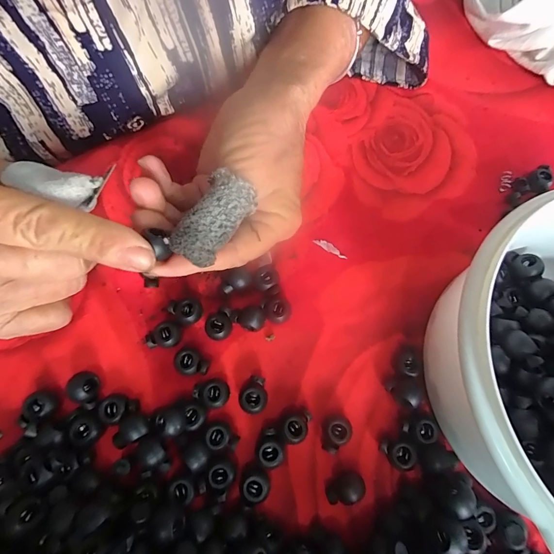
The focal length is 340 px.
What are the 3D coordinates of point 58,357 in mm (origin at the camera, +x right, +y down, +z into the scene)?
(-121, 45, 190)

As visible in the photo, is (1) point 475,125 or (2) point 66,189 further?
(1) point 475,125

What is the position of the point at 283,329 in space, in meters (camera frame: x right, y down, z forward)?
(0.004, 0.031, 0.206)

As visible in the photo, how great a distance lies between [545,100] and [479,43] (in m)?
0.069

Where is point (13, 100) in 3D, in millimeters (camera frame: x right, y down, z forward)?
(-144, -97, 188)

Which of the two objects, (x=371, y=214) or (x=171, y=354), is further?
(x=371, y=214)

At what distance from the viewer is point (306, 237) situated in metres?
0.227

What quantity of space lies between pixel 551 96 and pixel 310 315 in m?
0.253

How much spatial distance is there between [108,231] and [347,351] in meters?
0.142

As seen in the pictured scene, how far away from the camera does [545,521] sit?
0.376ft

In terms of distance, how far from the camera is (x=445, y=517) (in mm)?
157

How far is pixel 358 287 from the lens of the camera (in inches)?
8.53

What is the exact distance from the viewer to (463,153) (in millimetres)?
246

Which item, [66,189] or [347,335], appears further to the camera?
[347,335]

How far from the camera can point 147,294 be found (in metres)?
0.212

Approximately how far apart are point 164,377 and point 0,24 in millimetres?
186

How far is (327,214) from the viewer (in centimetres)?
23.0

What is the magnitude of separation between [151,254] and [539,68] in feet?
1.041

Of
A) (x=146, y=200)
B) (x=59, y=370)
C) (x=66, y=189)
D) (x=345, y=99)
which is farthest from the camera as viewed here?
(x=345, y=99)

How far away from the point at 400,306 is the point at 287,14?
0.204 m

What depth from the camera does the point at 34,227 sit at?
133mm

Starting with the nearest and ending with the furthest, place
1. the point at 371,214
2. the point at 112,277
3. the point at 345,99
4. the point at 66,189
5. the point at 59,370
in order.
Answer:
1. the point at 66,189
2. the point at 59,370
3. the point at 112,277
4. the point at 371,214
5. the point at 345,99

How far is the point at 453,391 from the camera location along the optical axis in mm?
151
